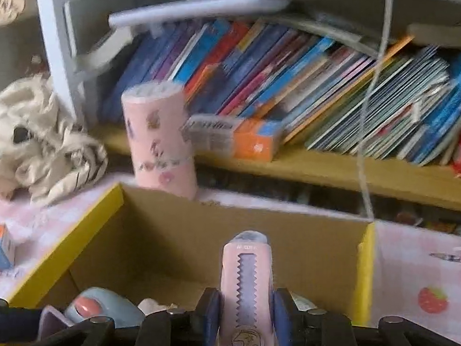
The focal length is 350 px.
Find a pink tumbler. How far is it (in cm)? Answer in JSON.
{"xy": [155, 114], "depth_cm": 40.5}
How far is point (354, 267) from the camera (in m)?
0.293
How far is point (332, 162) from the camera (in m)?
0.504
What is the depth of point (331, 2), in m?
0.450
